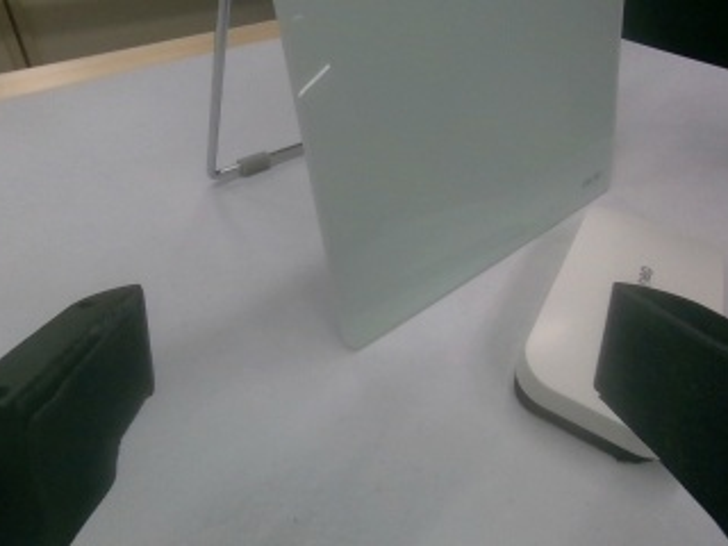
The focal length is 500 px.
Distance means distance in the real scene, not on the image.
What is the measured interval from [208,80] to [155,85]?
0.041 m

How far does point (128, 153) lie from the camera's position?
303 mm

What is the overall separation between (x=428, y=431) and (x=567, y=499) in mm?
51

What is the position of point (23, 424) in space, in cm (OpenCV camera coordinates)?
(-4.0, 1.8, 5.5)

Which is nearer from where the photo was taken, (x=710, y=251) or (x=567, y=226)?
(x=710, y=251)

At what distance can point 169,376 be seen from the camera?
192 mm

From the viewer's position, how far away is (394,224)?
205 mm

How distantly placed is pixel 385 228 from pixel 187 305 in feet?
0.316

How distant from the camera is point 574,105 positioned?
0.271 metres

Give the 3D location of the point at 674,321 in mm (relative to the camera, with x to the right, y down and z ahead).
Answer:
(47, 7, 79)

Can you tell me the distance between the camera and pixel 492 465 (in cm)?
18.1

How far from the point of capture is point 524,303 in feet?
0.794

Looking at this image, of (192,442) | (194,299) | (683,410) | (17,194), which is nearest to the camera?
(683,410)

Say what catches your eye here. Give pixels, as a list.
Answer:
- metal wire stand (217, 92)

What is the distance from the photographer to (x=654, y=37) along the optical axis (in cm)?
56.2

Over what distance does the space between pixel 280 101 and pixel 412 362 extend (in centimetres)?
24.9

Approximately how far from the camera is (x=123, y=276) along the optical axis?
0.228m

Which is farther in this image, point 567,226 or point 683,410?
point 567,226
